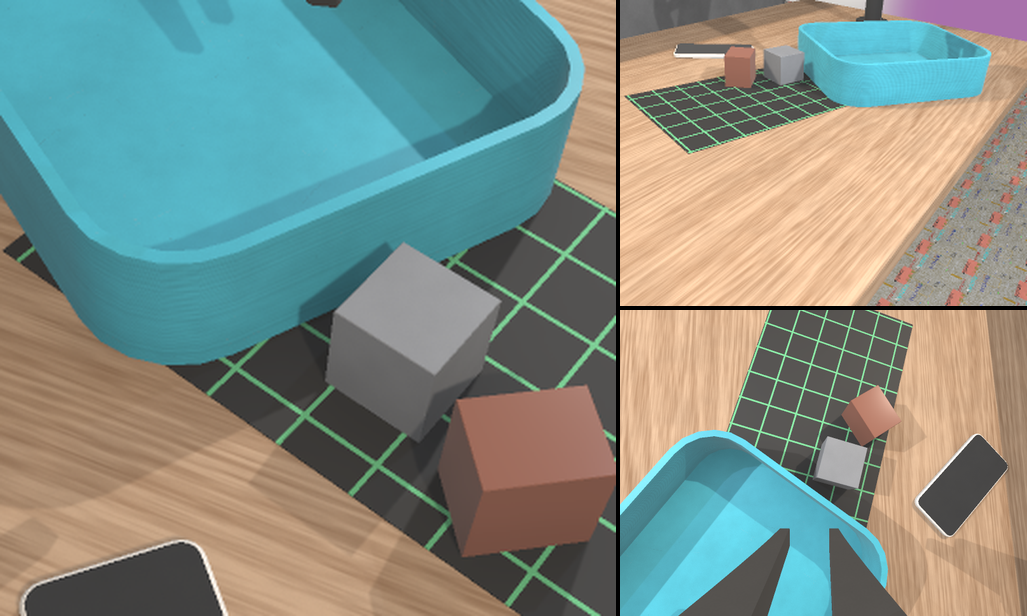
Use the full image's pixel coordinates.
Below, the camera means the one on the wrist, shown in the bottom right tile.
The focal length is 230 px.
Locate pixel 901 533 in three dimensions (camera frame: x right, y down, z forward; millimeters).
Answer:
(113, 101, 334)

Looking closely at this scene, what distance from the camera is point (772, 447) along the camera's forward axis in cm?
32.2

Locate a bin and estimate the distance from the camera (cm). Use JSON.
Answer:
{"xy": [724, 525], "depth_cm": 29.7}

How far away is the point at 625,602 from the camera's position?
0.889 ft

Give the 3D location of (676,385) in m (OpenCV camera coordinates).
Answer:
(-0.199, -0.104, 0.315)

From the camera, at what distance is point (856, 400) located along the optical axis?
291mm

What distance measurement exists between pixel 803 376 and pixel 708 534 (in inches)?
9.91

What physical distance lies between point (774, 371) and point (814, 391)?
65 millimetres

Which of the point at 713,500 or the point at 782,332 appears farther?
the point at 782,332

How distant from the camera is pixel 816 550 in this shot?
0.310m

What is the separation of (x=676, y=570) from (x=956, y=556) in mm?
380

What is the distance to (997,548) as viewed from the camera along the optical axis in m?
0.354

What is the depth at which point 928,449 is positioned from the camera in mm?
358

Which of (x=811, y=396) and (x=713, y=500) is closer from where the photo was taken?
(x=713, y=500)

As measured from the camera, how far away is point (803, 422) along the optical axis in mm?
333

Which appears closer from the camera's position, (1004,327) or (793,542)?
(793,542)

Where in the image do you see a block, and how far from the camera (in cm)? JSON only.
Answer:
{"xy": [840, 463], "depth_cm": 28.0}

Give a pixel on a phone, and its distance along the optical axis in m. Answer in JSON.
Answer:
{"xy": [961, 484], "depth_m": 0.349}

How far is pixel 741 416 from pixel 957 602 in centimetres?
40.5

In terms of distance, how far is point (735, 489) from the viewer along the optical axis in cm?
30.5
